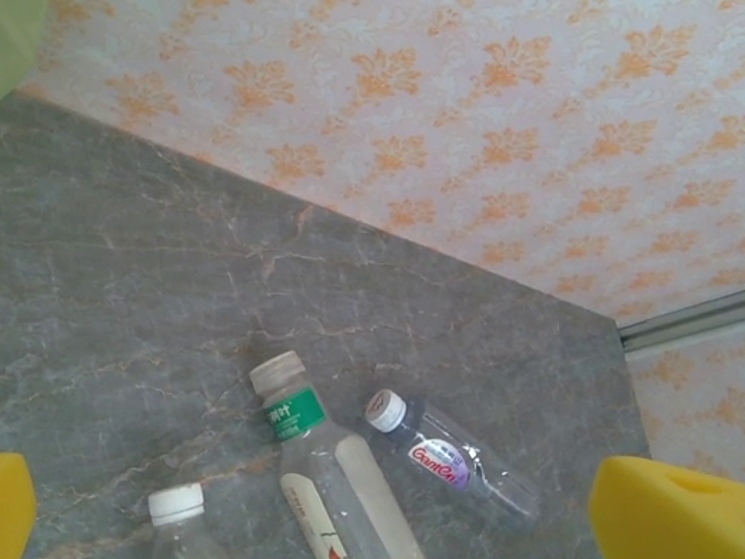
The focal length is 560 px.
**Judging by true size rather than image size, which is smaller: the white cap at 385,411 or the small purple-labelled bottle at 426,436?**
white cap

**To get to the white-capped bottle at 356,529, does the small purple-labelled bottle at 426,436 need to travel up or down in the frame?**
down

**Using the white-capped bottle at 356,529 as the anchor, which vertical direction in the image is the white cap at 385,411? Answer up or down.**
up

